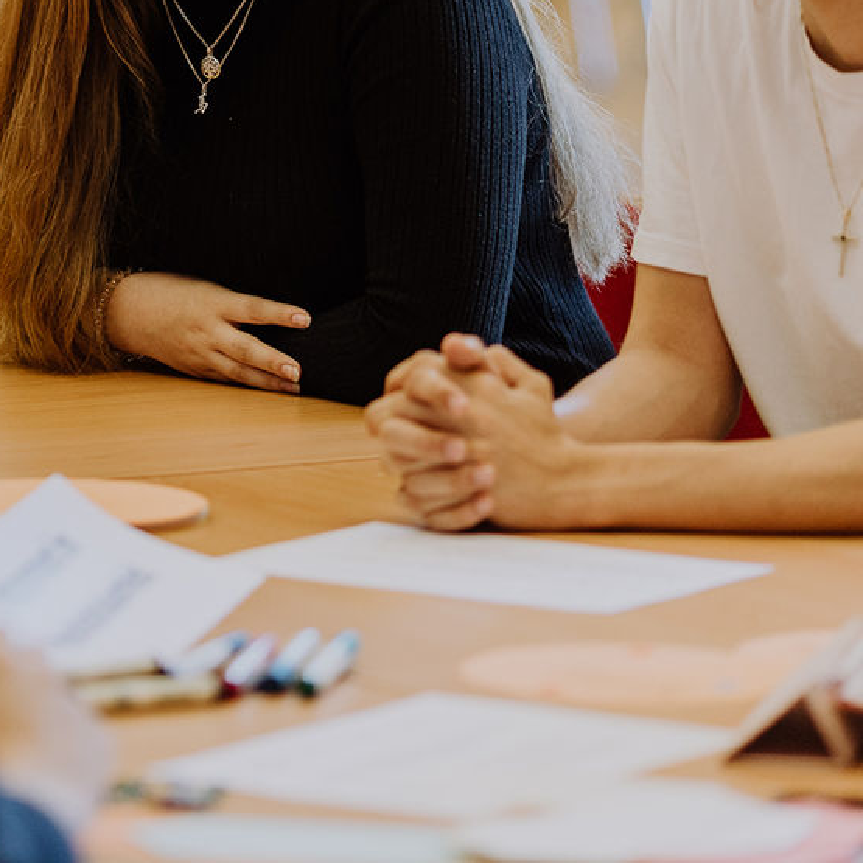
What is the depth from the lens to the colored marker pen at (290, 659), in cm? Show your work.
Edge pixels: (311, 626), (273, 692)
Actual size parallel to the image plane ~ 3.8 cm
Size in pixels = sqrt((311 - 273)**2 + (692 - 626)**2) = 76 px
Focal length ~ 6480 px
Distance from the camera = focal length * actual size / size in pixels = 6480 * 3.8 / 76 = 324.0 cm
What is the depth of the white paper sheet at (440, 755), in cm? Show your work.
Edge pixels: (156, 770), (728, 734)
Actual size parallel to the image plane ~ 27.8 cm
Size in pixels = sqrt((728 - 156)**2 + (770 - 734)**2) = 573 px
Distance from the camera = focal length * actual size / size in pixels = 6480 * 27.8 / 573 = 314.4 cm
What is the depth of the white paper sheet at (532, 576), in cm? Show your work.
Edge pixels: (236, 555), (767, 569)
Actual size parallel to the image plane ~ 27.8 cm
Size in pixels = sqrt((767 - 236)**2 + (569 - 555)**2) = 531 px
Distance from the camera = focal length * actual size / size in pixels = 6480 * 27.8 / 531 = 339.3 cm
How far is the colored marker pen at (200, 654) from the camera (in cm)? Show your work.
Edge pixels: (172, 676), (247, 634)
Actual size parallel to the image plane ~ 4.3 cm
Size in pixels = sqrt((247 - 172)**2 + (676 - 634)**2) = 86 px
Distance from the camera = focal length * actual size / size in pixels = 6480 * 4.3 / 86 = 324.0 cm
